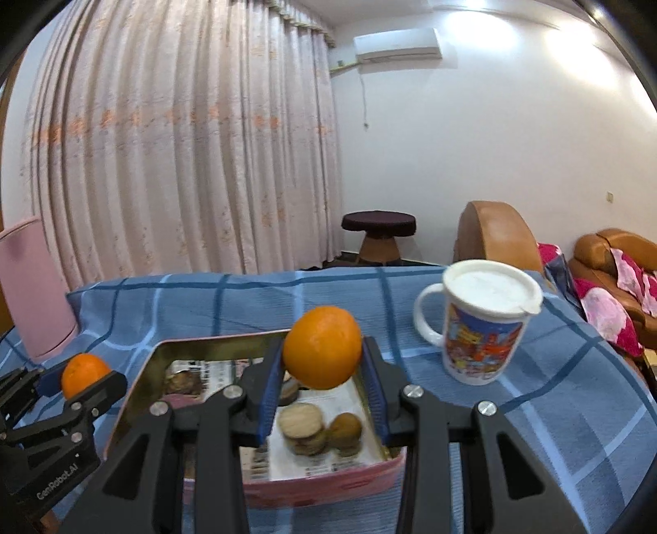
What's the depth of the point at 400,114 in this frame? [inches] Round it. Approximately 74in.
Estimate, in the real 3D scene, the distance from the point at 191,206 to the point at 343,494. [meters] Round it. About 1.37m.
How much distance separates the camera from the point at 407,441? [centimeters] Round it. About 7cm from the camera.
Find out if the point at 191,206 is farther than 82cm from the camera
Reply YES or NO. YES
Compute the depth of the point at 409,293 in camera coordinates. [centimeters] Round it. Maybe 29cm.
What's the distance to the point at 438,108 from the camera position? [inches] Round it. 66in or so.
